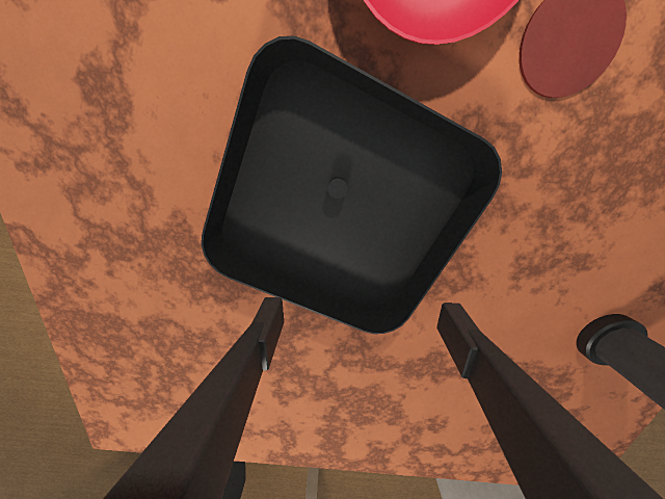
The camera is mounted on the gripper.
In the wrist view, how should the gripper be shifted to sit in line with the coaster at (570, 44) (meters)?
right 0.235 metres / up 0.171 metres
How far off is the spot at pixel (214, 122) from the fingertips in each gripper direction (meters)?
left 0.168 metres / up 0.097 metres / forward 0.237 metres
How far would the fingers have to move in a straight line to touch the bin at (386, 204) (meters)?
approximately 0.240 metres
I'd like the distance from the camera to the coaster at (570, 44). (Unit: meters)
approximately 0.260 metres
Along the direction of approach, how far does the spot at pixel (160, 306) lie ahead of the tips (meters)?
approximately 0.222 metres
How far forward is the spot at pixel (299, 105), measured from the fingertips along where the gripper points (meters)?
approximately 0.237 metres
how much to move the arm left or right and up or down so it lines up with the spot at pixel (299, 105)
(Unit: meters)
left 0.061 metres / up 0.114 metres
